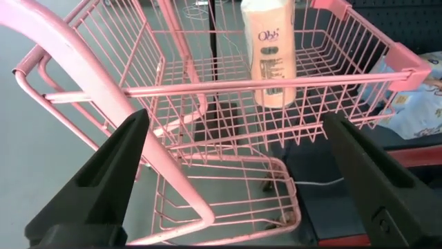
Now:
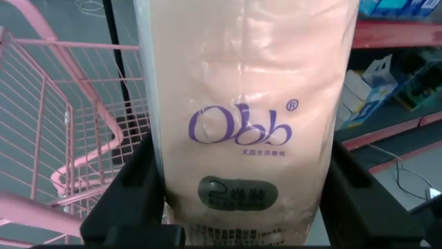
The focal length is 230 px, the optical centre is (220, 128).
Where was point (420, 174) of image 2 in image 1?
out of view
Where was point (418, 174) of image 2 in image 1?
out of view
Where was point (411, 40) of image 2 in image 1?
out of view
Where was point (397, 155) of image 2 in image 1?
out of view
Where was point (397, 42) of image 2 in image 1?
out of view
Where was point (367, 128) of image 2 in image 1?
out of view
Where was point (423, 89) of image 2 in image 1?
out of view
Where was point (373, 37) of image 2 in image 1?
out of view
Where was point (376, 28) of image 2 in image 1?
out of view
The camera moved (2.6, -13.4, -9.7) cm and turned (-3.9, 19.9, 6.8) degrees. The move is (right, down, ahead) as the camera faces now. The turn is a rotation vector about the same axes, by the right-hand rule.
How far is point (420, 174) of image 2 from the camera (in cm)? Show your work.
Match in image 1: out of view, so can't triangulate
Depth: about 147.3 cm
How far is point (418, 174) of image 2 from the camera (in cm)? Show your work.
Match in image 1: out of view, so can't triangulate
Depth: about 146.6 cm
